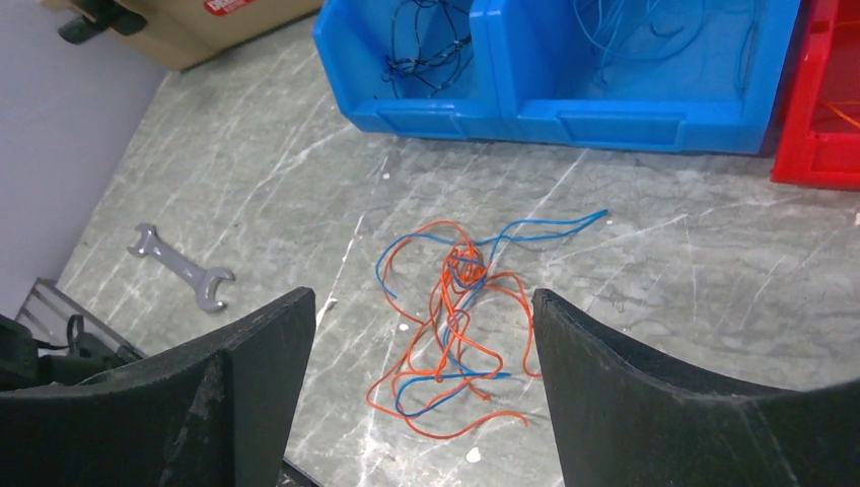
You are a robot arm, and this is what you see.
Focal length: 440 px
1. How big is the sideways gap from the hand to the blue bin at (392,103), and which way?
32 millimetres left
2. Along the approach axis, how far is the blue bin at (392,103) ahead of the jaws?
233 millimetres
